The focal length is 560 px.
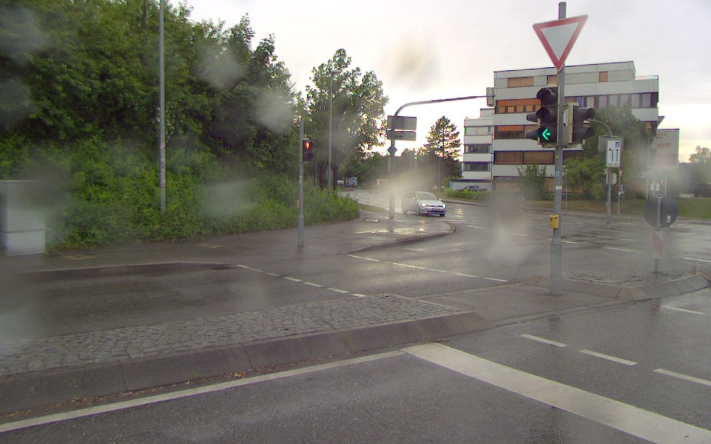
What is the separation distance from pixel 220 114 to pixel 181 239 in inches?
321

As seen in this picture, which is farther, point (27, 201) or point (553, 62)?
point (27, 201)

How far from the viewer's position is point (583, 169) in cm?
5944

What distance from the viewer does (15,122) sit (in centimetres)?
1544

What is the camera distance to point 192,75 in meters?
20.8

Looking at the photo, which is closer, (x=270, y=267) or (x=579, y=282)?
(x=579, y=282)

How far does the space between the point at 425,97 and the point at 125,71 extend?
53.9 ft

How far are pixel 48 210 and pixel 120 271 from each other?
3.93 meters

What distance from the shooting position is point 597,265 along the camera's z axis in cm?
1065

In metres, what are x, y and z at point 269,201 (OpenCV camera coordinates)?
(-3.14, -0.72, 20.51)

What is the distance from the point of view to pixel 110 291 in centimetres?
1350

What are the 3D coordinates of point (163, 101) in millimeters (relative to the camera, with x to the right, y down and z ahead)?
(-6401, -3837, 18408)

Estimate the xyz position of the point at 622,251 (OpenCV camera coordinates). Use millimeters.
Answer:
(4953, 526, 10579)

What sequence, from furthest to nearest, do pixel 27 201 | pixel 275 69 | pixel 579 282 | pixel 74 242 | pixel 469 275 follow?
pixel 275 69 > pixel 74 242 > pixel 27 201 > pixel 469 275 > pixel 579 282

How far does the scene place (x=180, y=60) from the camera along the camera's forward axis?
1801 centimetres

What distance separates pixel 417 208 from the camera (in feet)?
114

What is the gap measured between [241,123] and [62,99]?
28.2 feet

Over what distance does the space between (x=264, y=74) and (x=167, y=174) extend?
8685 millimetres

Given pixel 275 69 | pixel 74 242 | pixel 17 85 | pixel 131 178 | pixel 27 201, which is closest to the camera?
pixel 27 201

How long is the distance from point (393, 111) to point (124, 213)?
59.3ft

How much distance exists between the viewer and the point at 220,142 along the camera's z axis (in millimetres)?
23420

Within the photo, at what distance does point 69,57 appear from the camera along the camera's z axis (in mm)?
14609

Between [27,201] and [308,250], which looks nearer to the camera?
[27,201]
